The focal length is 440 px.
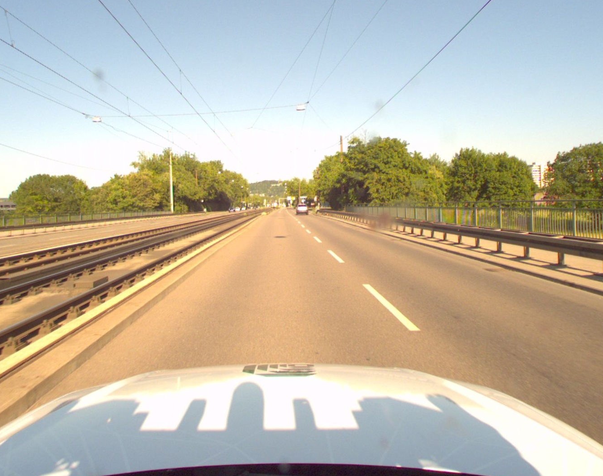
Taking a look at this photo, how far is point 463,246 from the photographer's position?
46.8 feet

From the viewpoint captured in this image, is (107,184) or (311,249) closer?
(311,249)

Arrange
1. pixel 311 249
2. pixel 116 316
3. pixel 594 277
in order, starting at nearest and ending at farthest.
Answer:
pixel 116 316, pixel 594 277, pixel 311 249

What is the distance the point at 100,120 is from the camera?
28172mm

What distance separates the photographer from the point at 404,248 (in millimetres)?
14651

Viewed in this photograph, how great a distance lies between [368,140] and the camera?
2442 inches

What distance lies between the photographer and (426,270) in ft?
33.0

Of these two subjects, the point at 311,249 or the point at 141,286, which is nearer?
the point at 141,286

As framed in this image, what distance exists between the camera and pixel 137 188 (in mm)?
73317

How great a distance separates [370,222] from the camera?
29.8m

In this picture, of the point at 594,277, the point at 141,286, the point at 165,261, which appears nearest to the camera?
the point at 141,286

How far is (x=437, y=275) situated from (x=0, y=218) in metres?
31.6

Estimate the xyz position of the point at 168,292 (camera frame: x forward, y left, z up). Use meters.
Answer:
(7.48, 2.31, -0.92)

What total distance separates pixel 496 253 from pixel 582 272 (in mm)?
3313

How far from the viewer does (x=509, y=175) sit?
78662mm

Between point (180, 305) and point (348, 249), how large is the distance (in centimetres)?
853

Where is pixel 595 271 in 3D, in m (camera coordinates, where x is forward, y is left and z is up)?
(9.11, -5.73, -0.61)

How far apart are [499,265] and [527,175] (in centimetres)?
7849

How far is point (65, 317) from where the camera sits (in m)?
5.89

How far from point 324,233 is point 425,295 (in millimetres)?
14246

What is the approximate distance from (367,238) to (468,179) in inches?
2668

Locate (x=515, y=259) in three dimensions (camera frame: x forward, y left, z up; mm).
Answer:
(11157, -5183, -469)

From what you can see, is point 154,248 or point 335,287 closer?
point 335,287
